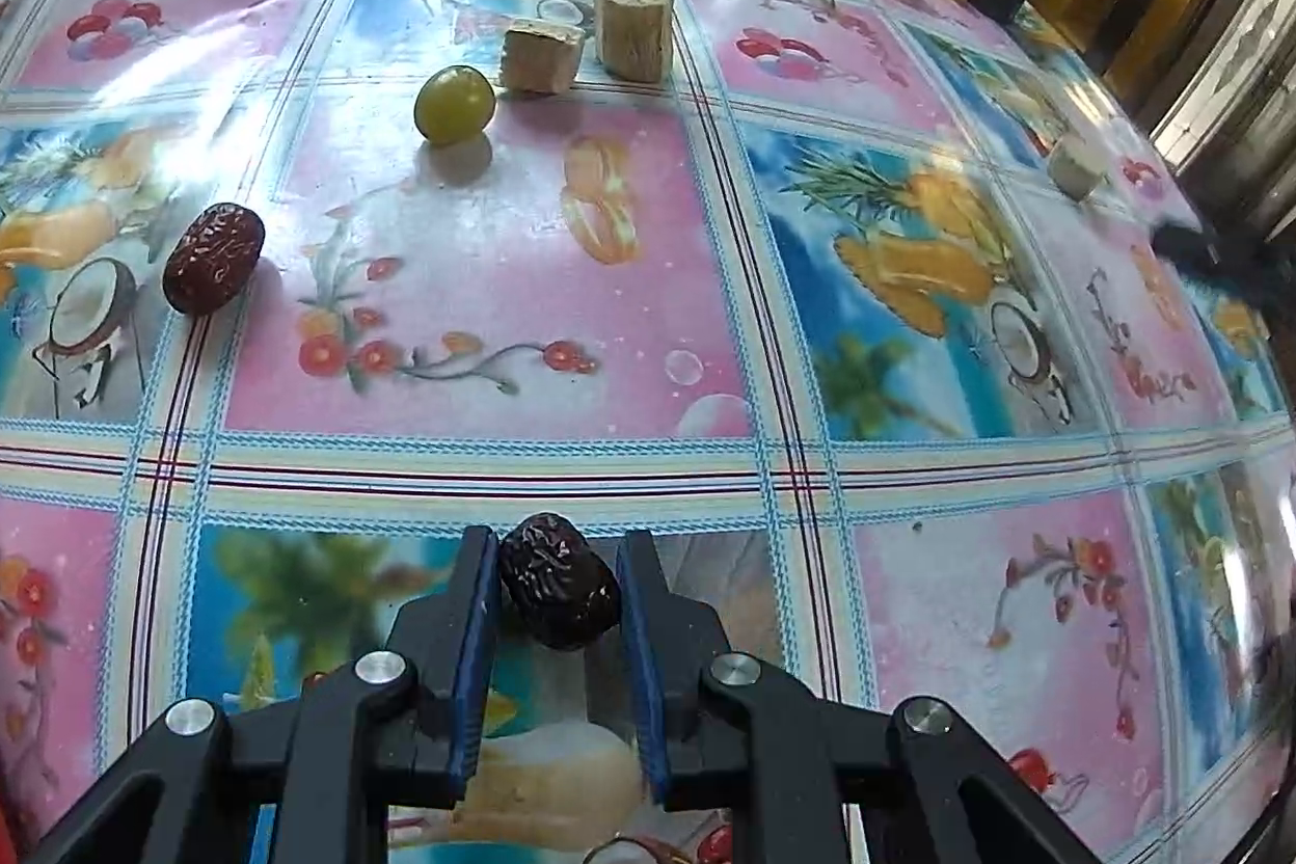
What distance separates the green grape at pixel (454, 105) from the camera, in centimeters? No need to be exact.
17 centimeters.
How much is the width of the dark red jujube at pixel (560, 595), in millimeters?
19 millimeters.
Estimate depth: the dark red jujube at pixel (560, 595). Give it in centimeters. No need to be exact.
11 centimeters.
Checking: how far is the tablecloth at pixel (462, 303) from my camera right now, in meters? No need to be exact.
0.16 meters.
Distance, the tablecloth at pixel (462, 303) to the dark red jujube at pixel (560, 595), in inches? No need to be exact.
3 inches.
